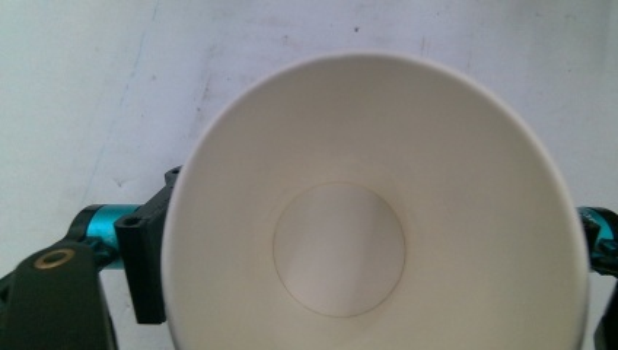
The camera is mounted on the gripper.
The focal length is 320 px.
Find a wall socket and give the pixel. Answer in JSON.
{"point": null}
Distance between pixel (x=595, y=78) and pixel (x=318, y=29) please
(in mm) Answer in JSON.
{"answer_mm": 134}
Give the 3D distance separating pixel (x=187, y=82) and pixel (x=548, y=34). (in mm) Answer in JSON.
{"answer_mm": 179}
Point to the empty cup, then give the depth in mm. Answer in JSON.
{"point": [357, 241], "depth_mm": 109}
